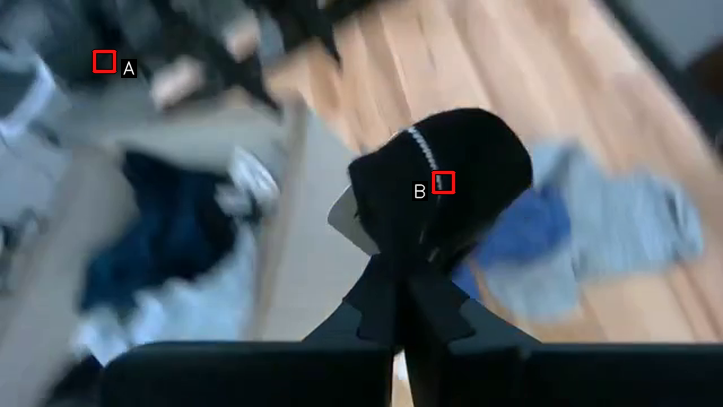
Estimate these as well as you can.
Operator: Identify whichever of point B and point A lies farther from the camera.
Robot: point A
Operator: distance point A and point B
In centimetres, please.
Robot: 19.8
